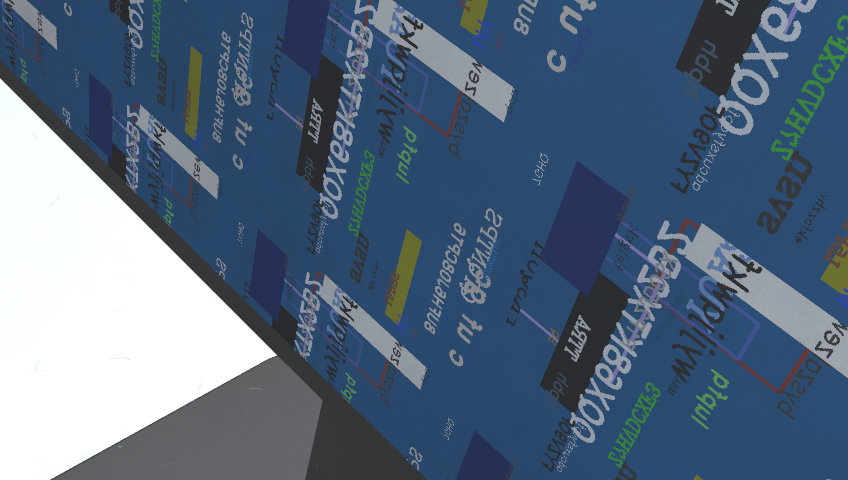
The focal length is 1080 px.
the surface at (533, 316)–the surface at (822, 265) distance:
0.081 meters
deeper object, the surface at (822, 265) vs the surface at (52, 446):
the surface at (52, 446)
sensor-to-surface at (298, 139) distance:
0.311 meters
